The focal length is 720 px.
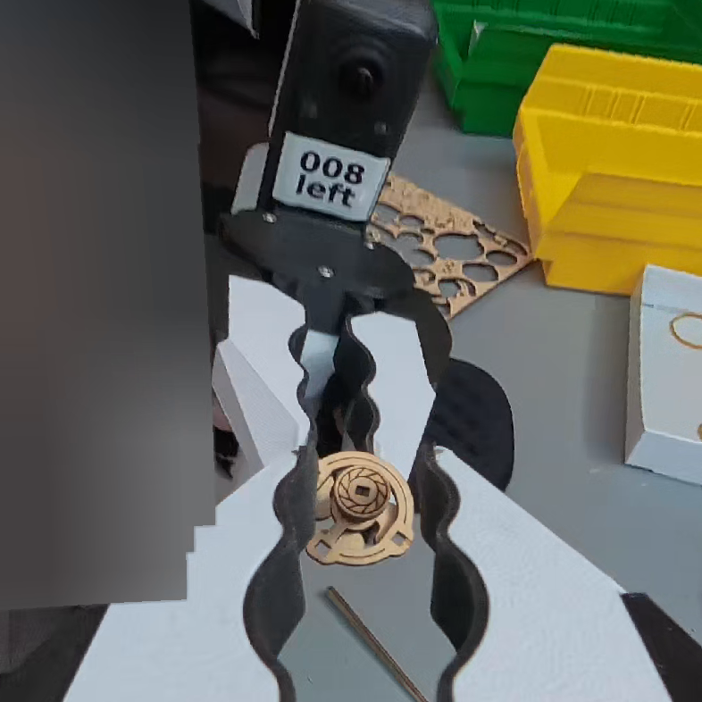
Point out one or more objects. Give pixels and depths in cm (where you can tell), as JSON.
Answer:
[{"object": "wooden disc assembly", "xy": [362, 506], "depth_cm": 16.3}, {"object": "worktop", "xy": [567, 473], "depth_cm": 44.4}, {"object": "green bin", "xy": [567, 28]}, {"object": "thin wooden stick", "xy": [381, 655], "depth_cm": 33.3}]

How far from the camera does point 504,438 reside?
17.26 inches

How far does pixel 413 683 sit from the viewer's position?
12.76 inches

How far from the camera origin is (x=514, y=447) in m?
0.458

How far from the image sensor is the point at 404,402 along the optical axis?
0.214 m

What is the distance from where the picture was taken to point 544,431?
1.543 feet

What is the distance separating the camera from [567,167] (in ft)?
2.403

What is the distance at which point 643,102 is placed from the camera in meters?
0.696
